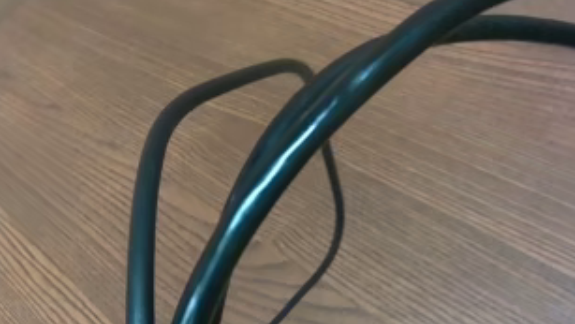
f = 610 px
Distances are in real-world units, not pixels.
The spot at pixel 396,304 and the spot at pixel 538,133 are 16.1 cm apart.
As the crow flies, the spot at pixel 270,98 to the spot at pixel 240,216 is 47.4 cm.
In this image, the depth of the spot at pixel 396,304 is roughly 41.7 cm.
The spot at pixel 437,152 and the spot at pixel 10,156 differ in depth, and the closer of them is the spot at pixel 437,152.
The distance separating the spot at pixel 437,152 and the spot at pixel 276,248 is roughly 13.8 cm.
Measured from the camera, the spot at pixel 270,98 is 55.3 cm away.
